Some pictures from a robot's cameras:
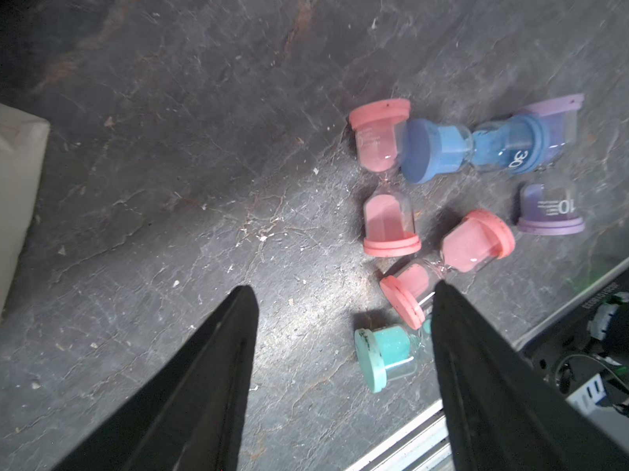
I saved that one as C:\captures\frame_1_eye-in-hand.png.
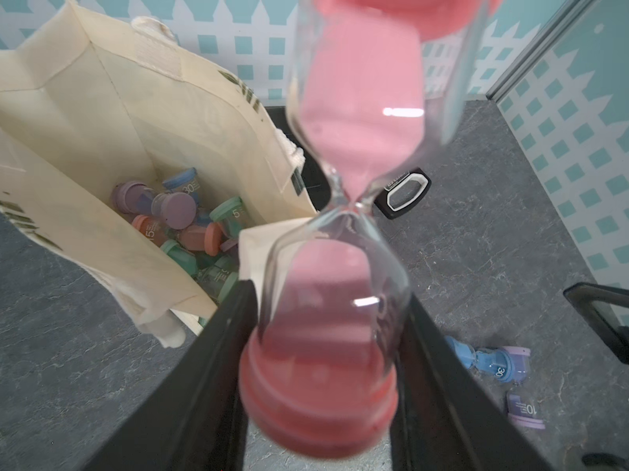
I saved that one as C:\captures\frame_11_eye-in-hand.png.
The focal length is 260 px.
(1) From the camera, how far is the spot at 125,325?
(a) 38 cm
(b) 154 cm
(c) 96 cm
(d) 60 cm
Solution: (a)
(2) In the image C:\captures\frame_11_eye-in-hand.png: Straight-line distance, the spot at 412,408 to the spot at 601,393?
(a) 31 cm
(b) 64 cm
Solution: (b)
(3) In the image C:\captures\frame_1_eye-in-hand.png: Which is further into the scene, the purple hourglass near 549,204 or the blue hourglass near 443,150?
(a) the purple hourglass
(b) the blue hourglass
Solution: (a)
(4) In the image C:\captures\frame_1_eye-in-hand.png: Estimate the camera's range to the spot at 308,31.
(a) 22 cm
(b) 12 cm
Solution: (a)
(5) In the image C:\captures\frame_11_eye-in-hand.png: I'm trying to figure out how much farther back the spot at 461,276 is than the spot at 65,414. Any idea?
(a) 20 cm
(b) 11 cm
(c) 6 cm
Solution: (a)
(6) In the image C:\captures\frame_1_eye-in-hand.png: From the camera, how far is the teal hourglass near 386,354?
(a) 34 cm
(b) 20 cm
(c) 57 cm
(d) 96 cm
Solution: (b)
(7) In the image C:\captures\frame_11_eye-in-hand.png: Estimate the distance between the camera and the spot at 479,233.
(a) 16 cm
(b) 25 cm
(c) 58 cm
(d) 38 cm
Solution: (c)
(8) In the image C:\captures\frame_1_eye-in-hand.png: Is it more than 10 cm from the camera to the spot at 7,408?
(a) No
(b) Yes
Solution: (b)
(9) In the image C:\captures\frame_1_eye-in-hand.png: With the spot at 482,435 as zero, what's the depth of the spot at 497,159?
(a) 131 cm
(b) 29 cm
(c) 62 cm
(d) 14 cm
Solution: (d)
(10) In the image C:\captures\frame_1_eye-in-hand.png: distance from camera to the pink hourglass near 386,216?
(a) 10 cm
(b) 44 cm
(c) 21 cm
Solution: (c)
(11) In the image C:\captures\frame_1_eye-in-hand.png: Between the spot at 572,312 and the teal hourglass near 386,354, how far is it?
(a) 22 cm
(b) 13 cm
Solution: (a)
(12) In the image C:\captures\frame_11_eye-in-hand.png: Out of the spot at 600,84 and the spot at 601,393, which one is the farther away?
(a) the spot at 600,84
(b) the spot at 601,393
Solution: (a)
